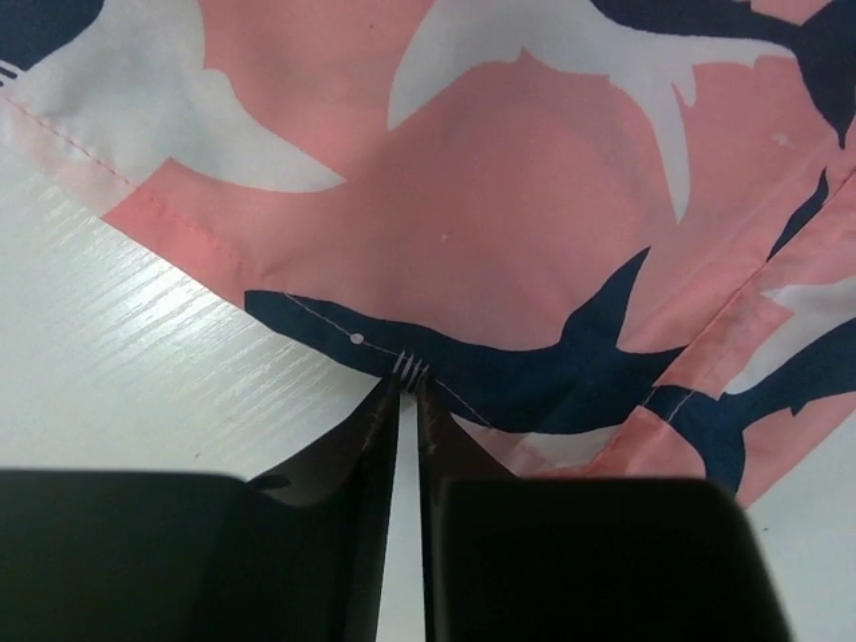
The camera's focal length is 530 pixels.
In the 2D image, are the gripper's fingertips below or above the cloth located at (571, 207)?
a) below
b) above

a

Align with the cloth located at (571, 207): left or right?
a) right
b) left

a

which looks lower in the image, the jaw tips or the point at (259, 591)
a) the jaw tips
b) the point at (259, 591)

b

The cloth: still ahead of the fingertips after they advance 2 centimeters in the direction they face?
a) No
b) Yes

b

